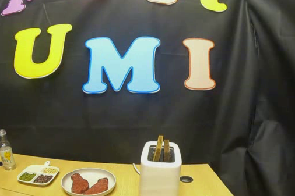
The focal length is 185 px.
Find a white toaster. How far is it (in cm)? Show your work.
Pixel: (159, 179)
Endpoints: (140, 167), (180, 171)
Apparent size = √((180 - 140)² + (171 - 167)²) = 40 px
Real size ≈ 11.2 cm
Distance = focal length × real size / apparent size = 185 × 11.2 / 40 = 51.8 cm
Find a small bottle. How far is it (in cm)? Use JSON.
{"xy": [3, 149], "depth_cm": 57.8}
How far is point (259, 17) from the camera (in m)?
0.74
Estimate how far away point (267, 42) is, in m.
0.73
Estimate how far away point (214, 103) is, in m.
0.91
